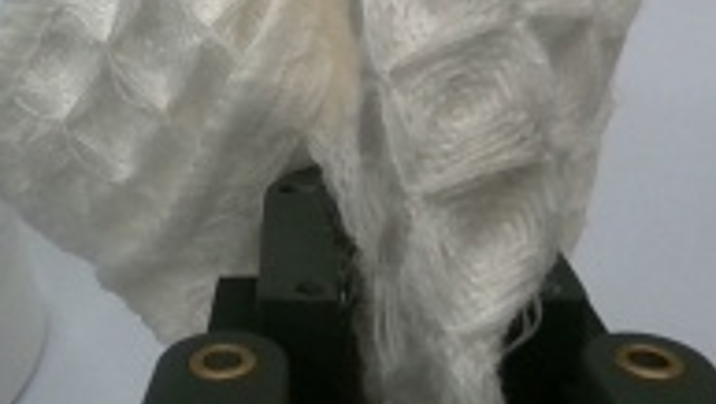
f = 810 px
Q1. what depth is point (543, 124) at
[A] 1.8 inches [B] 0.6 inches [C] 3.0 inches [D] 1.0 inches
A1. C

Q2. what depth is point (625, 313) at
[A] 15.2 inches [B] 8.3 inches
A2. B

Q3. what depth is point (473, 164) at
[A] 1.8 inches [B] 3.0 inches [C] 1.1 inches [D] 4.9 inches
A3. B

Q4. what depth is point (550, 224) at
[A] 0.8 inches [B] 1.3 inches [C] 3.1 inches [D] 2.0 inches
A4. C

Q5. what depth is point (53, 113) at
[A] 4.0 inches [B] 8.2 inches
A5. A

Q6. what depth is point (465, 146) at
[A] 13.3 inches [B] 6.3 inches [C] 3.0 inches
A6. C

